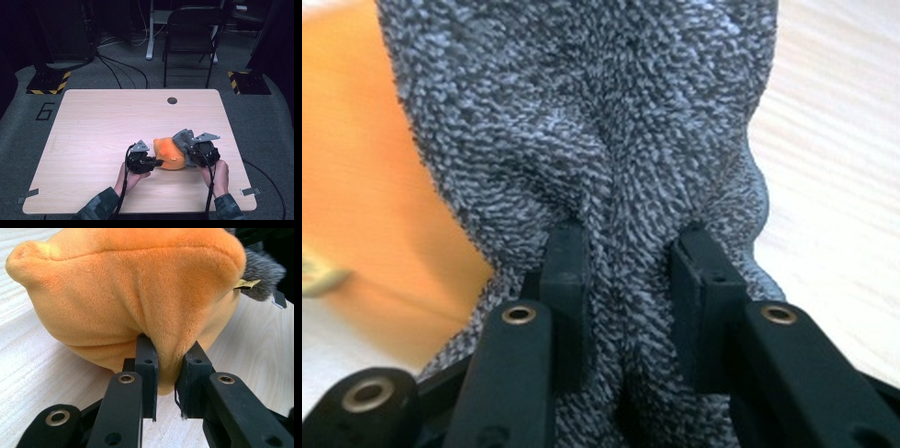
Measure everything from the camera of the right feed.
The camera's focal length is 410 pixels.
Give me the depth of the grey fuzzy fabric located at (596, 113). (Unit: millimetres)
approx. 93 mm
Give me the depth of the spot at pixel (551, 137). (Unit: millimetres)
approx. 89 mm
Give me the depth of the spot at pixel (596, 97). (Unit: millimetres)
approx. 92 mm
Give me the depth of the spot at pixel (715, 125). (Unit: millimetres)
approx. 84 mm
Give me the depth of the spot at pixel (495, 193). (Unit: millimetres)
approx. 89 mm
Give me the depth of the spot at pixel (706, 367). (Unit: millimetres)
approx. 75 mm
